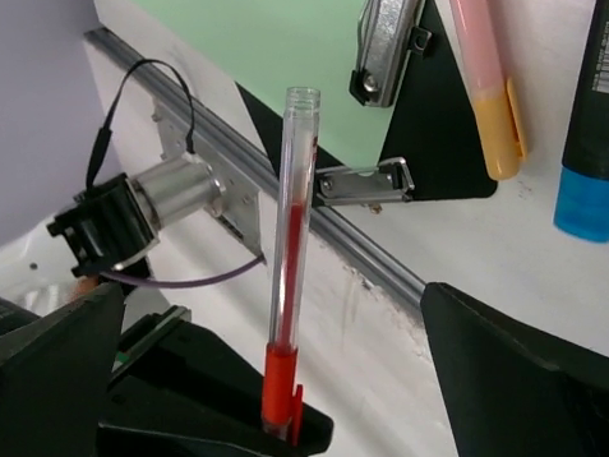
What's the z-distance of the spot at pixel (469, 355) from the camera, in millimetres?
117 mm
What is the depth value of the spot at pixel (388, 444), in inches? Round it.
21 in
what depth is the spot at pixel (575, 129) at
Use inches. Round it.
8 in
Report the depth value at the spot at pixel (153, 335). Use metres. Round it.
0.21 m
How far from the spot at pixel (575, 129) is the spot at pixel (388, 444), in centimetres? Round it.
43 cm
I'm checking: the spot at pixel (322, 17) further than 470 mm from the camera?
nope
